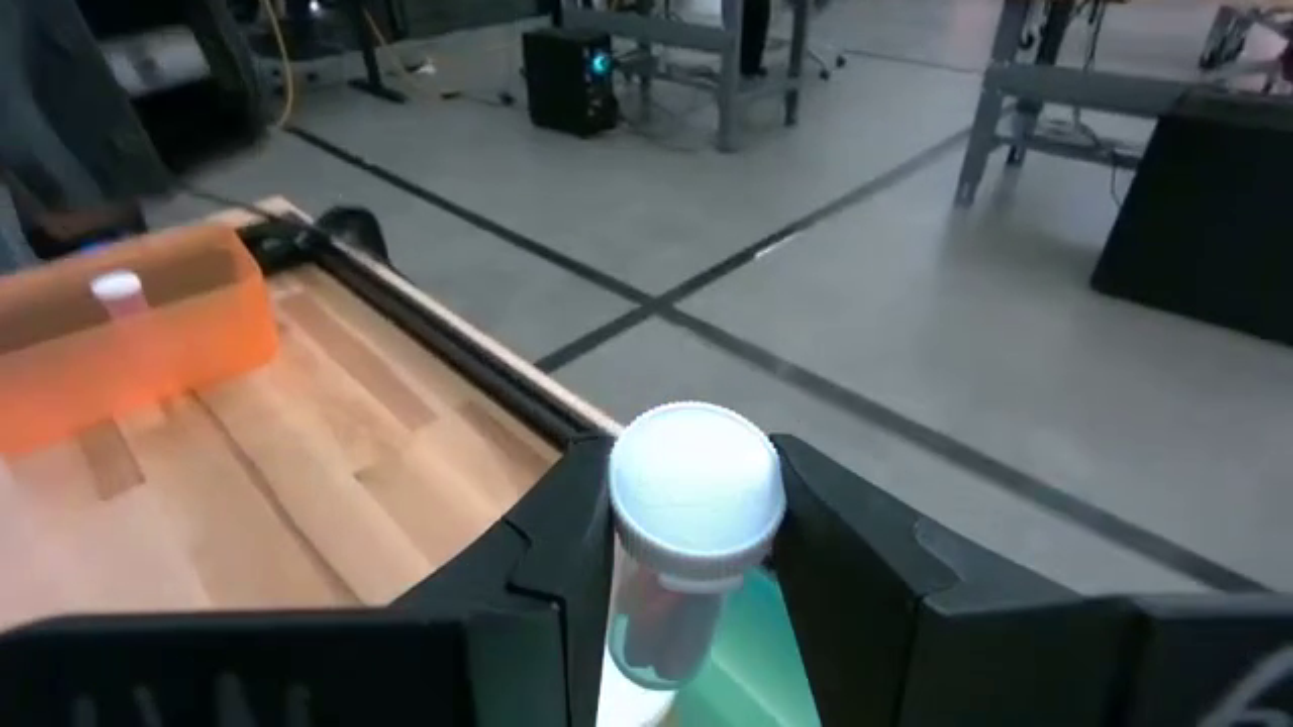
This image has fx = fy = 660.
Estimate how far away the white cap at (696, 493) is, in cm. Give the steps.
True span ≈ 2.6 cm
Endpoints: (683, 402), (709, 577)
Apparent span = √((709 − 683)² + (577 − 402)²) = 177 px
Distance = focal length × true span / apparent span = 660 × 2.6 / 177 = 9.7 cm
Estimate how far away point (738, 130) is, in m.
3.43
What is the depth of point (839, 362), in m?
1.83
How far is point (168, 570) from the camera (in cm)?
33.1
